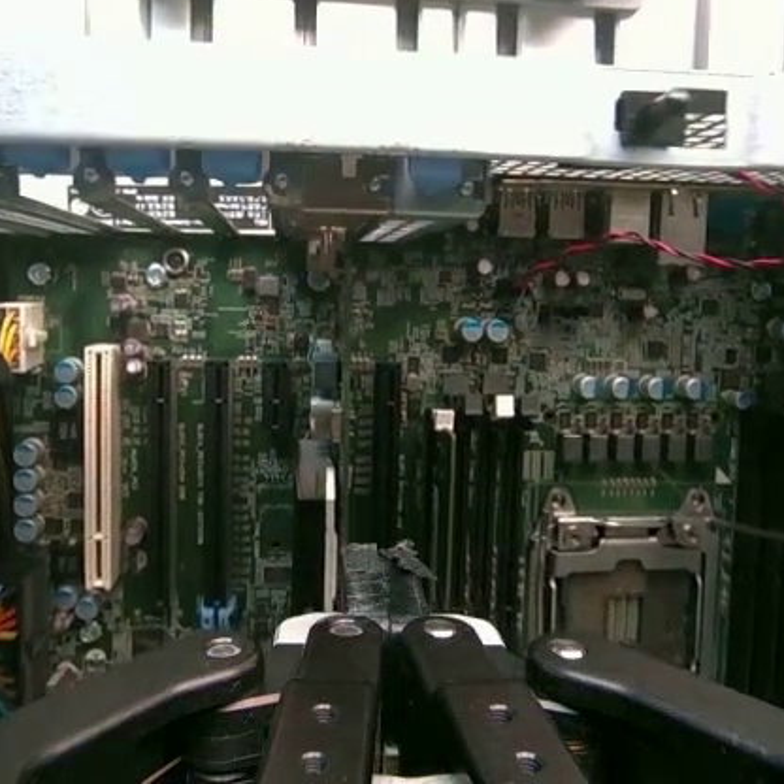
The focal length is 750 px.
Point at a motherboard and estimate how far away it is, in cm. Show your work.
Pixel: (507, 396)
Edges: (15, 442), (737, 428)
Span in the image = √((737 - 15)² + (442 - 428)²) = 722 px
True span ≈ 27.2 cm
Distance = focal length × true span / span in the image = 750 × 27.2 / 722 = 28.3 cm
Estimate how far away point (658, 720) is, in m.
0.088
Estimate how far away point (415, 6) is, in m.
0.287
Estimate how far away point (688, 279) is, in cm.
28.1
